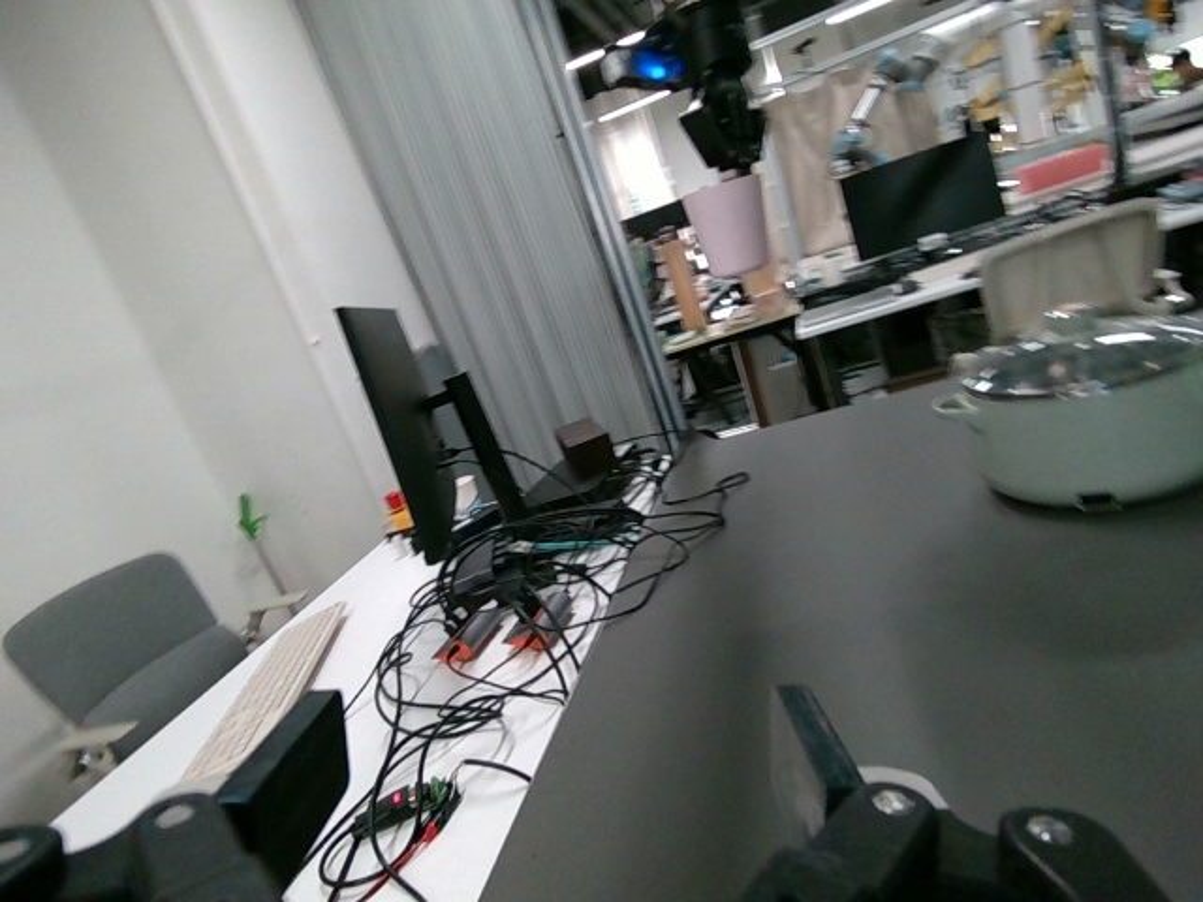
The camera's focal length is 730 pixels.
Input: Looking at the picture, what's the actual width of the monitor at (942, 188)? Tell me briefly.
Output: Best guess: 0.29 m.
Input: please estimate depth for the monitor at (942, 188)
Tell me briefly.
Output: Approximately 2.70 m.
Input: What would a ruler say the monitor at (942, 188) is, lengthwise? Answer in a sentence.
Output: It's about 0.56 m long.
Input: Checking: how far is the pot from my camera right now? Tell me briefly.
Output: Close to 0.70 m.
